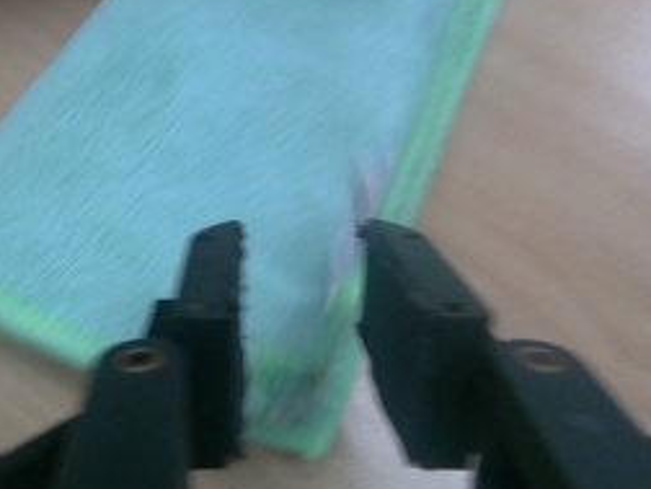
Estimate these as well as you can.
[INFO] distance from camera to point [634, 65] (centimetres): 20.8
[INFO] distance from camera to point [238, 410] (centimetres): 8.0
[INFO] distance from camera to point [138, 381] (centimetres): 6.3
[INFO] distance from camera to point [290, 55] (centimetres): 19.7
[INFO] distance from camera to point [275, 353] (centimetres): 13.8
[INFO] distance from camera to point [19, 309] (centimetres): 14.5
